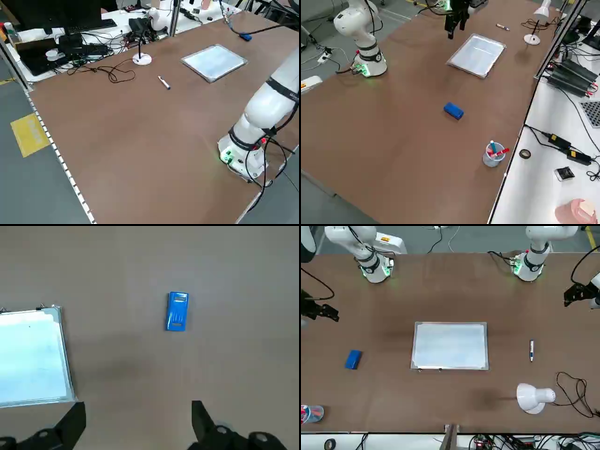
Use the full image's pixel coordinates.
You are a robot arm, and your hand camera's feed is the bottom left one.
* **the eraser located at (177, 310) left-right offset from the gripper axis:** 8.5 cm to the right
* **up-down alignment to the eraser located at (177, 310), tool frame:** 9.2 cm up
* **sensor-to-eraser located at (177, 310) distance:** 50.9 cm
